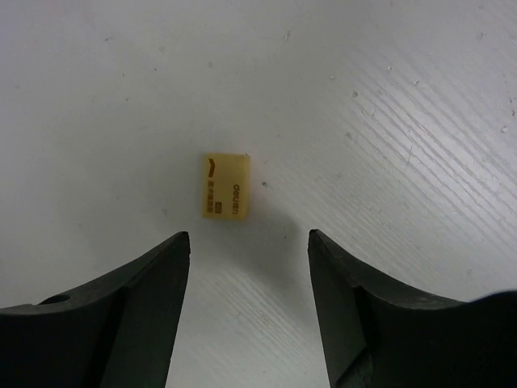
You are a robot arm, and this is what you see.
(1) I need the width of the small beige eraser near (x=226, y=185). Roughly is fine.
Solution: 2 centimetres
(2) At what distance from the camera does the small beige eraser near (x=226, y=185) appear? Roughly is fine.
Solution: 15 centimetres
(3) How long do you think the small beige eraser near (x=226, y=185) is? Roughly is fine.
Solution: 3 centimetres
